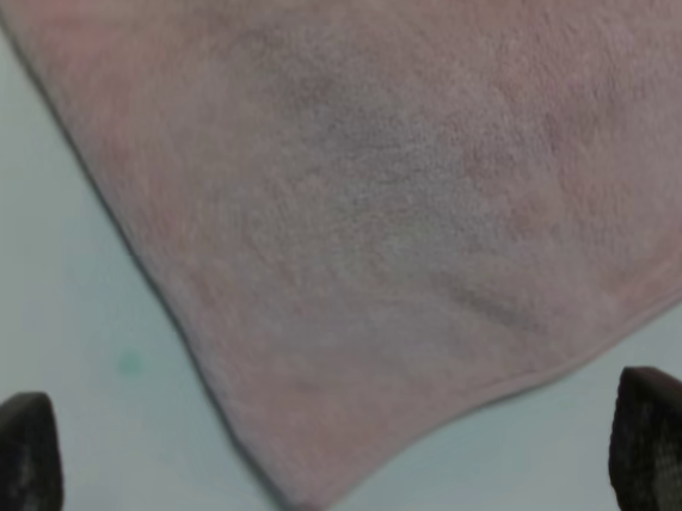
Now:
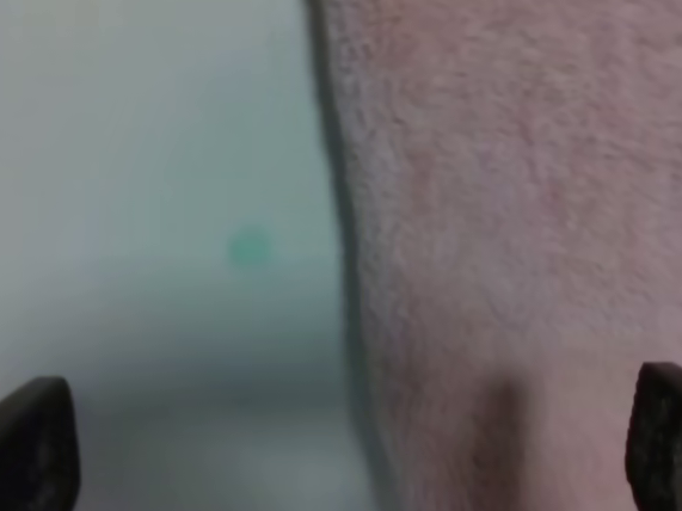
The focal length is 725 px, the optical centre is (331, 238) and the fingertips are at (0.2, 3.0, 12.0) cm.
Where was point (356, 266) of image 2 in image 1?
[191, 349]
